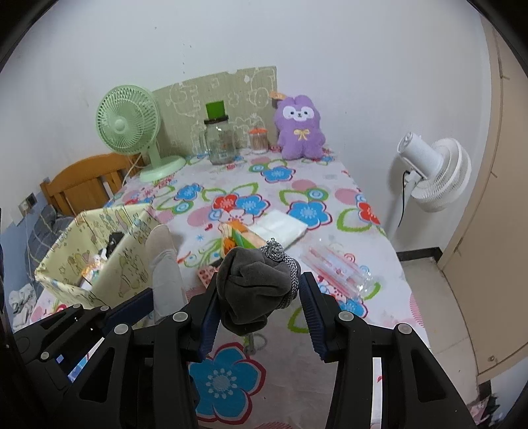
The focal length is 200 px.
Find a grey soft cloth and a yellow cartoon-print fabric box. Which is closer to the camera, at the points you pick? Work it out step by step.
Grey soft cloth: pixel (253, 283), depth ≈ 9.1 cm
Yellow cartoon-print fabric box: pixel (125, 276), depth ≈ 18.6 cm
Compare the depths: 9.1 < 18.6
Closer: grey soft cloth
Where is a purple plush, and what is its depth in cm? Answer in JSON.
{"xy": [297, 118], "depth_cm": 51.3}
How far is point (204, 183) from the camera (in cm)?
49.0
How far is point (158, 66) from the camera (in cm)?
47.3
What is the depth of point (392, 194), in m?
0.762
